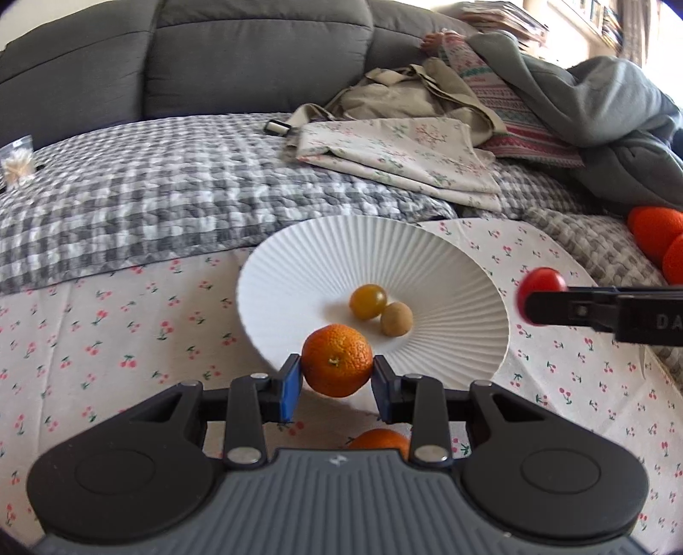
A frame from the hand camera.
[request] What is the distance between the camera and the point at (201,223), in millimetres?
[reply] 303 mm
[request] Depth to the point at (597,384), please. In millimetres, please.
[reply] 224 mm
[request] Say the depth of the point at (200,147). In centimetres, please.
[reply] 39.4 cm
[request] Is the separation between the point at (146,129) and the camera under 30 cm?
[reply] no
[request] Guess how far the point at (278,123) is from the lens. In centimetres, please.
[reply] 51.0 cm
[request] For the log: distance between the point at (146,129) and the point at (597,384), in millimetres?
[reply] 842 mm
